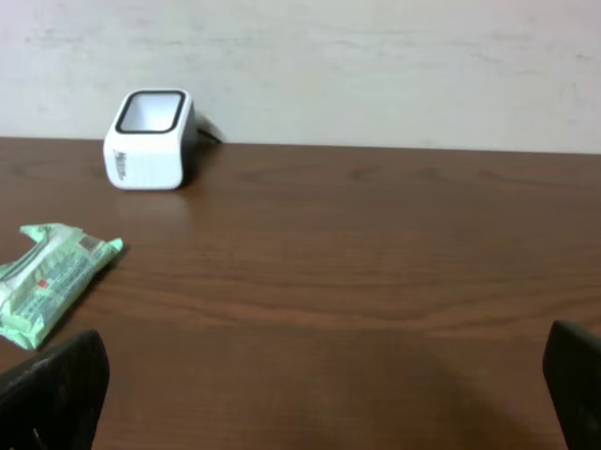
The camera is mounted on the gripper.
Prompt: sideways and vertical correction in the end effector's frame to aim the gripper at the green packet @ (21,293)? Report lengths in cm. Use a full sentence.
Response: Aligning the claw with the green packet @ (21,293) in the gripper's frame takes 20.8 centimeters left and 10.5 centimeters down.

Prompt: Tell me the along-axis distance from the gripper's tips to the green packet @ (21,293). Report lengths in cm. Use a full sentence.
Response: The axial distance from the jaws to the green packet @ (21,293) is 17.2 centimeters.

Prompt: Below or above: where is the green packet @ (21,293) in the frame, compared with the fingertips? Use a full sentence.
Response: The green packet @ (21,293) appears above the fingertips in the frame.

